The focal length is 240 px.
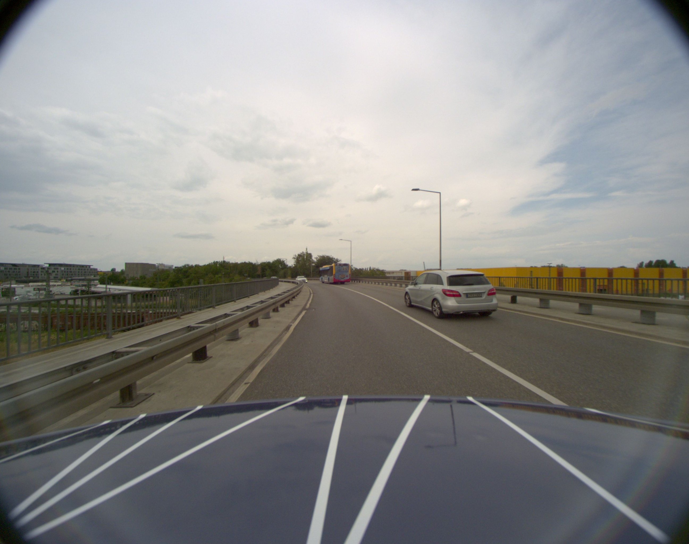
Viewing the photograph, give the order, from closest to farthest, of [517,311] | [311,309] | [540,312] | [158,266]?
[517,311], [540,312], [311,309], [158,266]

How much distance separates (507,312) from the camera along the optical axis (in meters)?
6.15

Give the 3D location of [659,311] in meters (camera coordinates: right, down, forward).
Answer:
(6.72, 0.78, 5.18)

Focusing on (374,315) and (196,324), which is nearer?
(196,324)

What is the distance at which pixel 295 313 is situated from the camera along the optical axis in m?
10.1

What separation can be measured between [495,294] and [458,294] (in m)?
0.86

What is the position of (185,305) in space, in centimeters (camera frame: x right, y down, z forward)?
(-537, 101, 809)

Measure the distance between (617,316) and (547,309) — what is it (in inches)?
63.5

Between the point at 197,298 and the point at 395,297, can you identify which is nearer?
the point at 197,298

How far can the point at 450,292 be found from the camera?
6860mm

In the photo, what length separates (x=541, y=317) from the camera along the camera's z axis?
7.51 m

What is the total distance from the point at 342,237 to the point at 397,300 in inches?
1396

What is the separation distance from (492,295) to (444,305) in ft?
4.21

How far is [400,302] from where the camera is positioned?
12.8 m

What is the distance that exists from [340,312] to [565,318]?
294 inches

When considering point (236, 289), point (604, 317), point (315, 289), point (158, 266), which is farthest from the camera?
point (158, 266)

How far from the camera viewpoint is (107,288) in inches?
2457

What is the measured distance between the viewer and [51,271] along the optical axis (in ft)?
185

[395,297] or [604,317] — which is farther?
[395,297]

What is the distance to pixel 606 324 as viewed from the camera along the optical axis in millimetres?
6238

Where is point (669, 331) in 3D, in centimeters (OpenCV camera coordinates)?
(728, 128, 545)

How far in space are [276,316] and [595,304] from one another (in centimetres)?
971

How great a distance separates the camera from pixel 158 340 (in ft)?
19.2
